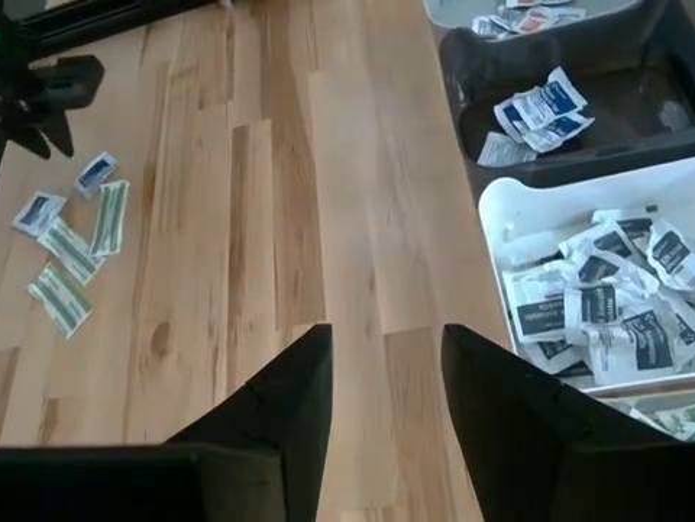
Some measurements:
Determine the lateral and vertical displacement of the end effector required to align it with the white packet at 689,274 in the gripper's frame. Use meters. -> It's 0.211 m right and 0.059 m down.
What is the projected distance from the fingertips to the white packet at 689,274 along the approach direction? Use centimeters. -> 18.4 cm.
